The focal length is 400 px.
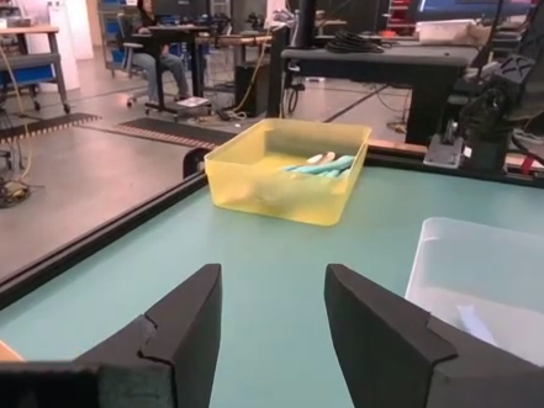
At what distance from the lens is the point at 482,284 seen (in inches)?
14.69

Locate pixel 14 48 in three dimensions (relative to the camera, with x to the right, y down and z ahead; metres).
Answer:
(-2.820, -1.704, 4.144)

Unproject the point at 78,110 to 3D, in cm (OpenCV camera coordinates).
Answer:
(-228.7, -110.8, 454.6)

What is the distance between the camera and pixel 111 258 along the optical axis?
1.366ft

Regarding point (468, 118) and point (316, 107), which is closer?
point (468, 118)

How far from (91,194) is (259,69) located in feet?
7.081

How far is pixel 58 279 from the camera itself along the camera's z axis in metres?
0.379

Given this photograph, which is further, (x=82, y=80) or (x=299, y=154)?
(x=82, y=80)

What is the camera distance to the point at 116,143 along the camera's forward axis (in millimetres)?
3629

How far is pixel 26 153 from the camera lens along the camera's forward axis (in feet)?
10.994

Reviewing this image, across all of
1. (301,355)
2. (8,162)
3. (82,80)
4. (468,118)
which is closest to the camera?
(301,355)

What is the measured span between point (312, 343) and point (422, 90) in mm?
835

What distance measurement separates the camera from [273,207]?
0.506m

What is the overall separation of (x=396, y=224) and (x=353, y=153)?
0.209 m

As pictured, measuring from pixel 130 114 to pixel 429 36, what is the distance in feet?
13.009

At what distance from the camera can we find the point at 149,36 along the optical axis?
12.856ft

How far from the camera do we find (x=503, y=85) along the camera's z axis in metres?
0.575
